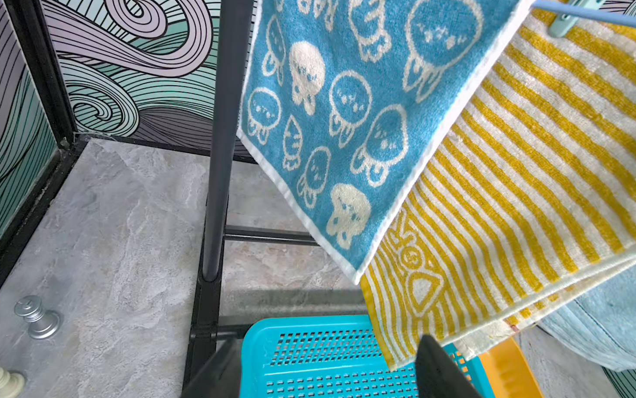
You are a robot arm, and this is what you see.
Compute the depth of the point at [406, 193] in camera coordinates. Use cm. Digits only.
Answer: 22.5
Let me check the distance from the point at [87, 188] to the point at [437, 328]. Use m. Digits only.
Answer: 0.585
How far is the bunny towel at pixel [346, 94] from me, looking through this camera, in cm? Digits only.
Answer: 25.0
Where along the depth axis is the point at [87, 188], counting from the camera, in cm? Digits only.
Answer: 52.4
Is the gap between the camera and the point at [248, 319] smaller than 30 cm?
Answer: No.
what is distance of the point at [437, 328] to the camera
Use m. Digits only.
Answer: 0.297
